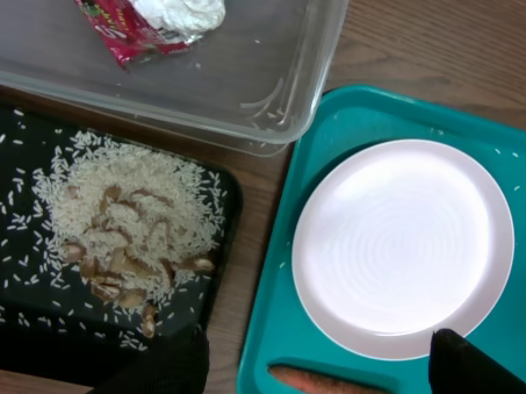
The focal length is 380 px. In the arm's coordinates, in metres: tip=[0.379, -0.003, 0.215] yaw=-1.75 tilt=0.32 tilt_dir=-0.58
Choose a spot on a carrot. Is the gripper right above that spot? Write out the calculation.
Carrot: at (336, 388)
Spot straight below the gripper: (285, 209)
Error right in the image ≈ 0.044 m
Error up in the image ≈ -0.157 m
Image right, in the arm's axes = (cos(yaw), sin(yaw)) = (cos(-1.75), sin(-1.75)) = (-0.178, -0.984)
Image up, in the arm's axes = (-sin(yaw), cos(yaw)) = (0.984, -0.178)
Move = error right · image right + error up · image up = 0.044 · (-0.178, -0.984) + (-0.157) · (0.984, -0.178) = (-0.162, -0.015) m
Goal = tip + move = (0.379, -0.003) + (-0.162, -0.015) = (0.217, -0.018) m
Distance to move = √((-0.162)² + (-0.015)²) = 0.163 m
Lined up (within 0.02 m)? 0.163 ≥ 0.02, so no
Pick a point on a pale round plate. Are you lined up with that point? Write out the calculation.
Pale round plate: at (405, 237)
Spot straight below the gripper: (285, 209)
Error right in the image ≈ 0.101 m
Error up in the image ≈ -0.024 m
Image right, in the arm's axes = (cos(yaw), sin(yaw)) = (cos(-1.75), sin(-1.75)) = (-0.178, -0.984)
Image up, in the arm's axes = (-sin(yaw), cos(yaw)) = (0.984, -0.178)
Move = error right · image right + error up · image up = 0.101 · (-0.178, -0.984) + (-0.024) · (0.984, -0.178) = (-0.042, -0.095) m
Goal = tip + move = (0.379, -0.003) + (-0.042, -0.095) = (0.337, -0.098) m
Distance to move = √((-0.042)² + (-0.095)²) = 0.104 m
Lined up (within 0.02 m)? 0.104 ≥ 0.02, so no
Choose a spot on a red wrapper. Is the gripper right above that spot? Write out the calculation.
Red wrapper: at (137, 41)
Spot straight below the gripper: (285, 209)
Error right in the image ≈ -0.094 m
Error up in the image ≈ 0.115 m
Image right, in the arm's axes = (cos(yaw), sin(yaw)) = (cos(-1.75), sin(-1.75)) = (-0.178, -0.984)
Image up, in the arm's axes = (-sin(yaw), cos(yaw)) = (0.984, -0.178)
Move = error right · image right + error up · image up = -0.094 · (-0.178, -0.984) + 0.115 · (0.984, -0.178) = (0.130, 0.072) m
Goal = tip + move = (0.379, -0.003) + (0.130, 0.072) = (0.509, 0.069) m
Distance to move = √(0.130² + 0.072²) = 0.149 m
Lined up (within 0.02 m)? 0.149 ≥ 0.02, so no
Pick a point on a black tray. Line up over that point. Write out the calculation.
Black tray: at (76, 356)
Spot straight below the gripper: (285, 209)
Error right in the image ≈ -0.172 m
Error up in the image ≈ -0.123 m
Image right, in the arm's axes = (cos(yaw), sin(yaw)) = (cos(-1.75), sin(-1.75)) = (-0.178, -0.984)
Image up, in the arm's axes = (-sin(yaw), cos(yaw)) = (0.984, -0.178)
Move = error right · image right + error up · image up = -0.172 · (-0.178, -0.984) + (-0.123) · (0.984, -0.178) = (-0.090, 0.191) m
Goal = tip + move = (0.379, -0.003) + (-0.090, 0.191) = (0.289, 0.188) m
Distance to move = √((-0.090)² + 0.191²) = 0.211 m
Lined up to begin with (within 0.02 m)? 0.211 ≥ 0.02, so no
